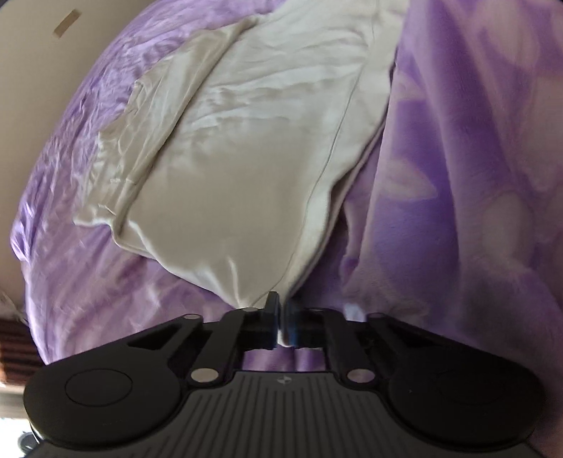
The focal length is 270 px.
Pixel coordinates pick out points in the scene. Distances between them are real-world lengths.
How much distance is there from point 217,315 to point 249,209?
10.2 centimetres

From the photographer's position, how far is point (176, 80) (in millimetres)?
429

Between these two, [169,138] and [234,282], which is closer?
[234,282]

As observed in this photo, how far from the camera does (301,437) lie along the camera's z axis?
40 millimetres

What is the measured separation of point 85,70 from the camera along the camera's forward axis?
4.115 feet

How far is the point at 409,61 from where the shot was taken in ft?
0.363

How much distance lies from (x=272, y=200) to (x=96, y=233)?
1.126ft

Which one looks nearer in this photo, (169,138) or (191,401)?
(191,401)

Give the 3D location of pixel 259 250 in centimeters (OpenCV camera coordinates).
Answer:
(-1.8, 1.7, 21.9)

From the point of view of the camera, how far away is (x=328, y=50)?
0.875 ft

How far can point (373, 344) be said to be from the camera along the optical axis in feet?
0.263

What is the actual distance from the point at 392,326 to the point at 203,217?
0.228m

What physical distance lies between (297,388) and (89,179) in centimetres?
60.4

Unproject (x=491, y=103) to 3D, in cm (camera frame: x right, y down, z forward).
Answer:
(5.7, -3.4, 4.9)

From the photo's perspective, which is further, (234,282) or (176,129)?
(176,129)

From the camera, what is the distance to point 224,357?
2.64 inches

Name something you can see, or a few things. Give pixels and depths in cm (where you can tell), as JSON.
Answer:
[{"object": "crinkled lilac sheet", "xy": [79, 246], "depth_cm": 39.6}, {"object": "cream T-shirt", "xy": [254, 168], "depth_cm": 26.6}, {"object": "plush purple blanket", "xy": [461, 175]}]

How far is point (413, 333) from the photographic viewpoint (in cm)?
7.7
